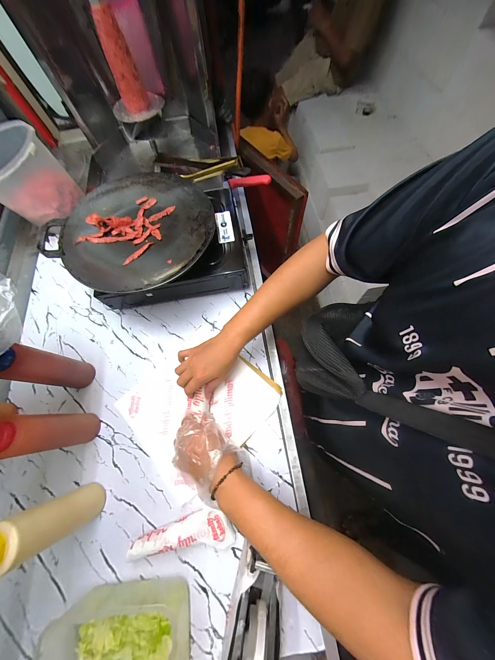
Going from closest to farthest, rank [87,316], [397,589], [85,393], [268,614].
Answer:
[397,589]
[268,614]
[85,393]
[87,316]

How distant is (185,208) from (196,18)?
500 mm

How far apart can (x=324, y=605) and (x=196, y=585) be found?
0.252m

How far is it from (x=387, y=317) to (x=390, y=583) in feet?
0.970

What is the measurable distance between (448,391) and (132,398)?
529mm

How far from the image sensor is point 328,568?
24.9cm

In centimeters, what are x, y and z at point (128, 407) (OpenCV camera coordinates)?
(-26.1, 17.0, 47.8)

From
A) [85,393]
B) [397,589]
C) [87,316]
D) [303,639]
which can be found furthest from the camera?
[87,316]

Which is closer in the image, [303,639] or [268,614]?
[268,614]

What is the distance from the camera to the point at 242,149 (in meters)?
0.772

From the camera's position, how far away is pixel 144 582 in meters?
0.366

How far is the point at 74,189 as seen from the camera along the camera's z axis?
2.087 feet

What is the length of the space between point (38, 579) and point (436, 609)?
592 millimetres

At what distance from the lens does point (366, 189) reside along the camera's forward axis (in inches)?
44.66

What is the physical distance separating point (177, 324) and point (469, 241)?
0.515 m

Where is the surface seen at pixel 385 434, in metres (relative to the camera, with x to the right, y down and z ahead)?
(0.155, 0.118, 0.246)

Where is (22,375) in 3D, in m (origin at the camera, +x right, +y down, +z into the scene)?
(-0.384, 0.078, 0.375)

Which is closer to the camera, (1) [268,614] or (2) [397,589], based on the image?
(2) [397,589]

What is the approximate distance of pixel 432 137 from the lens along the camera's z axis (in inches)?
43.68

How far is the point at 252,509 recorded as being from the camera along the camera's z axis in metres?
0.309

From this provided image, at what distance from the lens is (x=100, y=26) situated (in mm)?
451

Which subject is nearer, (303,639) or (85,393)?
(303,639)

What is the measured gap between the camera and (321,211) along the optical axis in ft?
4.035
